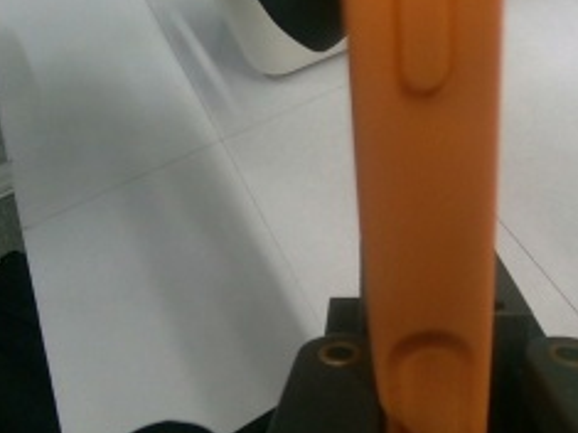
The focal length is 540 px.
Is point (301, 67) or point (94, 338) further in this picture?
point (301, 67)

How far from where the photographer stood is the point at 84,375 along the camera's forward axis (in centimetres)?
23.3

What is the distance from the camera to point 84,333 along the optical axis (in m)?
0.245

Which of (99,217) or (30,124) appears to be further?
(30,124)

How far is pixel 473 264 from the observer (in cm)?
5.7

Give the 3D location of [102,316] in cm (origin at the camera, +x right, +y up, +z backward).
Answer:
(-8.1, -4.4, -24.8)

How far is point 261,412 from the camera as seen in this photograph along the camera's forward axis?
0.206 meters

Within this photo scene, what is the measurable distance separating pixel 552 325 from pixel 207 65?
241mm

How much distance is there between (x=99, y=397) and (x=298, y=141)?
0.149m

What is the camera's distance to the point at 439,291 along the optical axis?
2.30 inches

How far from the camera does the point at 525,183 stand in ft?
0.774

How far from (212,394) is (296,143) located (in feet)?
0.428

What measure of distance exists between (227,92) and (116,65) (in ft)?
0.261

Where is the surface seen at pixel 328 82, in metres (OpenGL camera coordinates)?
(0.023, 0.074, -0.301)

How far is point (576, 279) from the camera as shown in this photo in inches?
8.05

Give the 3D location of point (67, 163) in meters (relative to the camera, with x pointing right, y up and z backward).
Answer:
(-0.116, 0.028, -0.307)

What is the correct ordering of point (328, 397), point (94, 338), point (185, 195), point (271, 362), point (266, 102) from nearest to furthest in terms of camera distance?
point (328, 397)
point (271, 362)
point (94, 338)
point (185, 195)
point (266, 102)

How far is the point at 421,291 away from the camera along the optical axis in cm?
5.9

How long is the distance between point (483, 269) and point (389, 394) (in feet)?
0.064

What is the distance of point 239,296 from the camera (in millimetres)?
237

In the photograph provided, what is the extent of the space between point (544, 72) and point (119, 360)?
0.823 ft

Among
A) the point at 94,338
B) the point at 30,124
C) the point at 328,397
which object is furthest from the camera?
the point at 30,124
